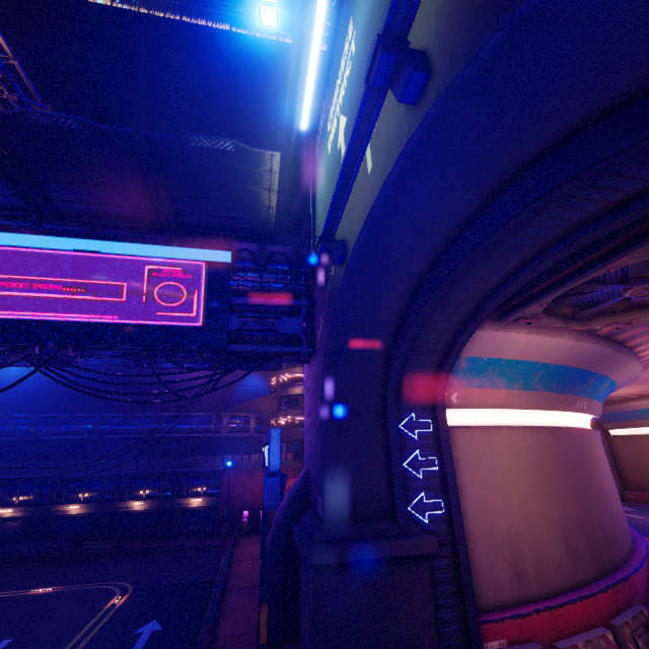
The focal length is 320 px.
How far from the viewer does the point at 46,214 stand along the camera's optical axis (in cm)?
1242

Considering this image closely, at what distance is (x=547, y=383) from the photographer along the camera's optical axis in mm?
15664

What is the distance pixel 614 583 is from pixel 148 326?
21974 millimetres

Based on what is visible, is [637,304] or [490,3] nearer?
[490,3]

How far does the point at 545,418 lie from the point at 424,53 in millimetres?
17660

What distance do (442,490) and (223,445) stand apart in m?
25.6

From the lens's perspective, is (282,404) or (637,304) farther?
(282,404)

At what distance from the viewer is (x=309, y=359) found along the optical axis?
15.4 metres

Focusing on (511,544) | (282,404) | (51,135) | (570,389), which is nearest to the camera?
(51,135)

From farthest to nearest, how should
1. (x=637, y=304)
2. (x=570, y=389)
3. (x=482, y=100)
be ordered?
(x=570, y=389) → (x=637, y=304) → (x=482, y=100)

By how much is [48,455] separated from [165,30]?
2821 inches

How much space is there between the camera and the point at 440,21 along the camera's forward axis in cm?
477

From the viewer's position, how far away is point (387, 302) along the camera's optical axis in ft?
36.2

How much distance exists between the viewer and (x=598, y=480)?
17219 millimetres

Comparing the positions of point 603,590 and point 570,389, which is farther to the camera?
point 570,389

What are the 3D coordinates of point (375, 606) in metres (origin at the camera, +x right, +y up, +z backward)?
(1.60, -8.83, -10.14)

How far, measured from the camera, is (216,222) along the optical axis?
43.5 feet

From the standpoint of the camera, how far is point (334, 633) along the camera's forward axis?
9.70 metres

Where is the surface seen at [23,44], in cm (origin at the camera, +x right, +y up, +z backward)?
(-5044, 4704, -5444)

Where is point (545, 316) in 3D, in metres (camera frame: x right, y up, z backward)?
(7.63, 0.26, -11.23)

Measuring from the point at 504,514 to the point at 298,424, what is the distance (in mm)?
24207

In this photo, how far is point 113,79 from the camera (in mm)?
59281

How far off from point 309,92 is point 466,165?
7.48 m
